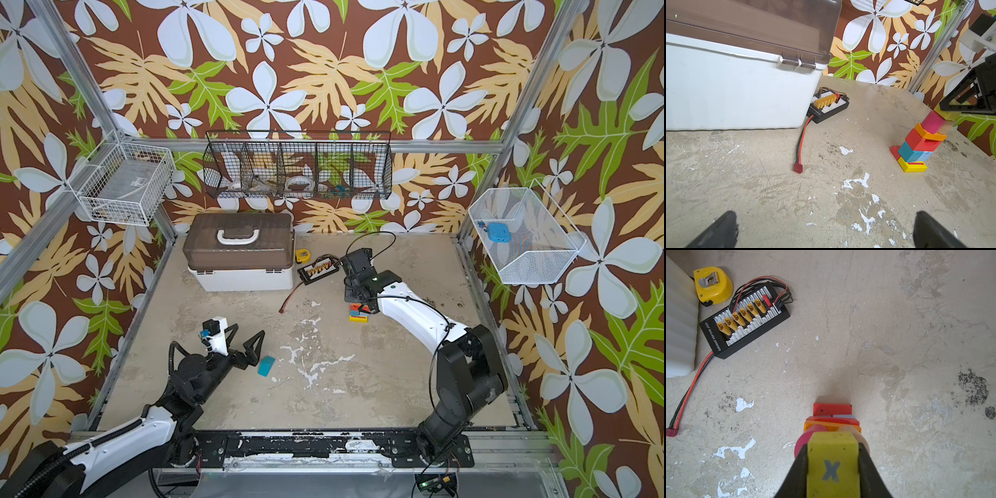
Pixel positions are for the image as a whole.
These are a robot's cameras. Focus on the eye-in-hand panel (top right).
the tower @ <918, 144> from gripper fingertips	31.2 centimetres
